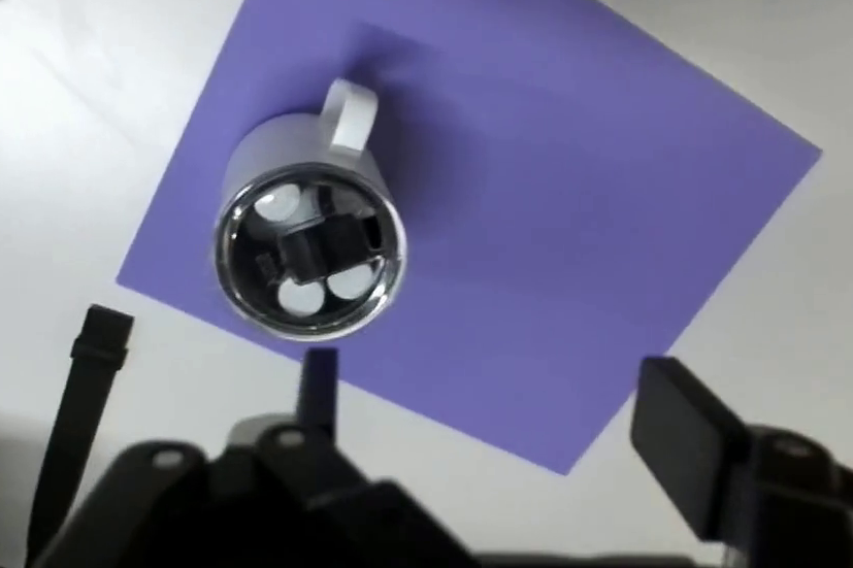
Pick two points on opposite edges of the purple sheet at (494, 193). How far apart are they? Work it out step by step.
Physical size: about 32.5 cm
Endpoints: (218, 67), (710, 293)
Apparent size = sqrt((710 - 218)^2 + (293 - 67)^2) = 541 px
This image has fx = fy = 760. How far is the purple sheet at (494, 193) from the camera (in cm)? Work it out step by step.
Depth = focal length * physical size / apparent size = 760 * 32.5 / 541 = 45.7 cm
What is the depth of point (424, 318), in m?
0.464
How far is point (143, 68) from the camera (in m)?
0.385
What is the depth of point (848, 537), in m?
0.092
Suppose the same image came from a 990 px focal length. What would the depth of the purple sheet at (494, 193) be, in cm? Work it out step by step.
Depth = focal length * physical size / apparent size = 990 * 32.5 / 541 = 59.5 cm
